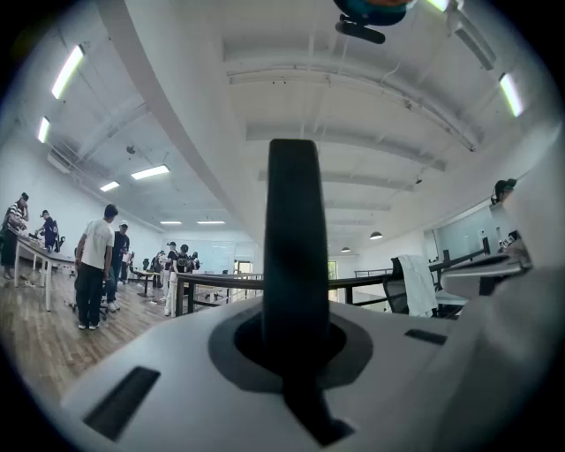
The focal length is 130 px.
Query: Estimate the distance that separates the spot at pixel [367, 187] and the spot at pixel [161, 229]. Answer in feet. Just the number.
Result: 27.8
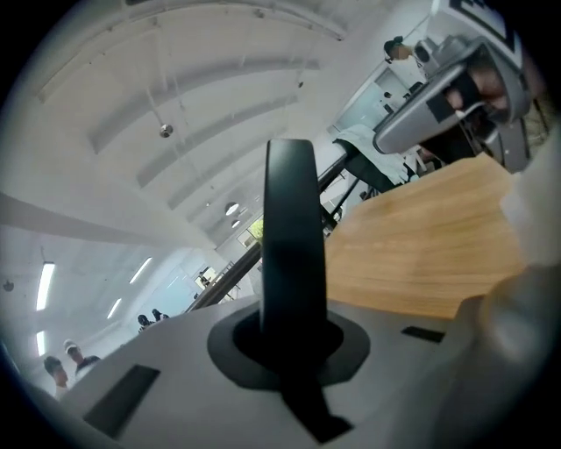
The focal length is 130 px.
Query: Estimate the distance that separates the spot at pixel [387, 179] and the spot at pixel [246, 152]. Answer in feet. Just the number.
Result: 15.5
